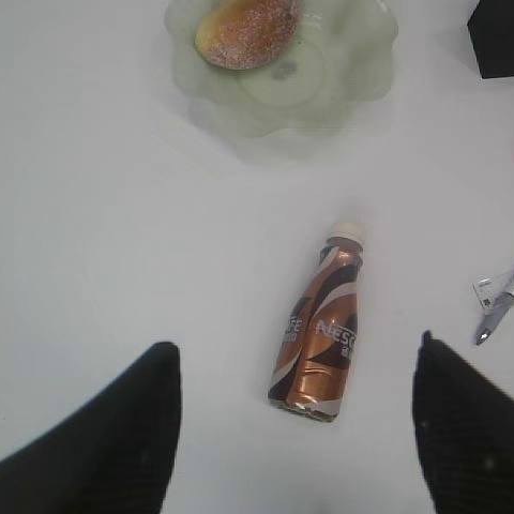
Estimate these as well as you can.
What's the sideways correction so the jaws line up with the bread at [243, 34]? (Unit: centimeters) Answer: Left 4.7 cm.
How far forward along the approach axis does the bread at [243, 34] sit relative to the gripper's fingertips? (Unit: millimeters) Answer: About 421 mm.
